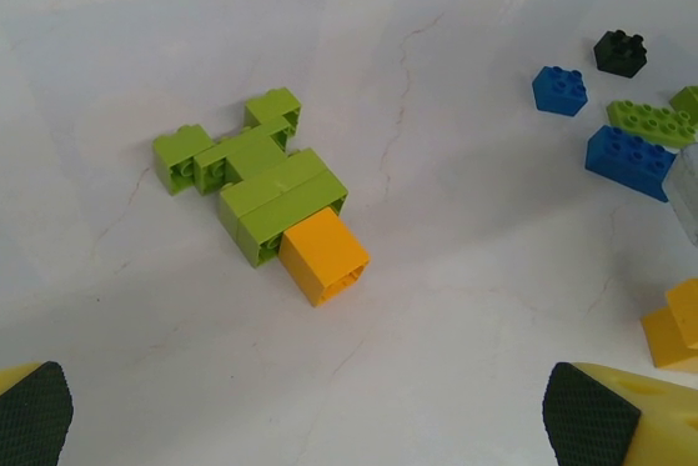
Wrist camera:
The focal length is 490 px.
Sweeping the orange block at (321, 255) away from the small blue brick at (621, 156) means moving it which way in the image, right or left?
Left
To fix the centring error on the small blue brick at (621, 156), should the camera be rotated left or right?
Right
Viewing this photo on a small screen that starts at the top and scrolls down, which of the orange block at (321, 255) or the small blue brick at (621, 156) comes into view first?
The small blue brick
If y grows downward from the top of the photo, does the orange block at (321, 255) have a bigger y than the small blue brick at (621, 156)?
Yes
